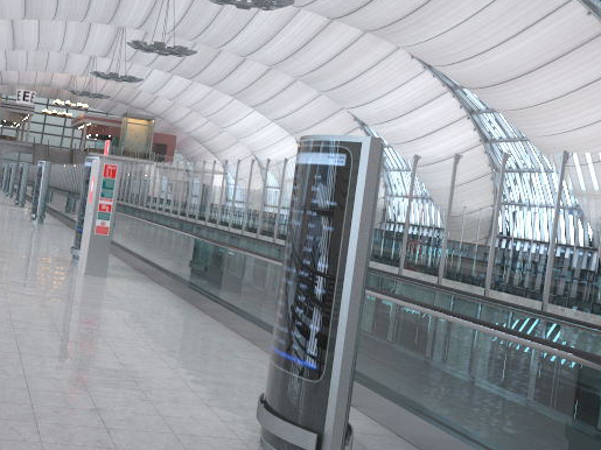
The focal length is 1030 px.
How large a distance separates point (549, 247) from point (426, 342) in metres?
2.04

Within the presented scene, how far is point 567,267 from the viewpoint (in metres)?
8.49

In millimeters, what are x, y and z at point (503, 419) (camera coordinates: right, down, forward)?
(1160, 1116, 6177)

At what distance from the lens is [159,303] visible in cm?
1329

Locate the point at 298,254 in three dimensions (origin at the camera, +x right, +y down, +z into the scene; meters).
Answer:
(-0.02, 0.17, 6.01)

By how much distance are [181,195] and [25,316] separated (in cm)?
1325

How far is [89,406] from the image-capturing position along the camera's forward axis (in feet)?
21.8

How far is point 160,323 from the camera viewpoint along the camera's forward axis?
11322mm

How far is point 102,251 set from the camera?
52.3 feet

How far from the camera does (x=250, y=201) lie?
58.4ft

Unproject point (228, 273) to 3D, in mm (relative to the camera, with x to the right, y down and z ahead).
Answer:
(-880, 585, 12558)

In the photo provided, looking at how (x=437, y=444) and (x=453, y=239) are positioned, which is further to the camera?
(x=453, y=239)

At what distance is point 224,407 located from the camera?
729cm

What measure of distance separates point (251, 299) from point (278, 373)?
5.40 metres

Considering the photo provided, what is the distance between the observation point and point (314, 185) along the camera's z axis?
592 cm

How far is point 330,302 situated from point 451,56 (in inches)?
1861

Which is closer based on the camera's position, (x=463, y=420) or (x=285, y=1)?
(x=463, y=420)

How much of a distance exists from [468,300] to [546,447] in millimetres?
3708

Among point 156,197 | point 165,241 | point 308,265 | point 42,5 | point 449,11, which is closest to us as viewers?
point 308,265

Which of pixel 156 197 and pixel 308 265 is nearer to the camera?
pixel 308 265

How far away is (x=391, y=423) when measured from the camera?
7.37 meters

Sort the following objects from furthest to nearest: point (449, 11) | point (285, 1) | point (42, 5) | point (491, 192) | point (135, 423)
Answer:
1. point (42, 5)
2. point (449, 11)
3. point (285, 1)
4. point (491, 192)
5. point (135, 423)

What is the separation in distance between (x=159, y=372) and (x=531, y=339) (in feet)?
11.1
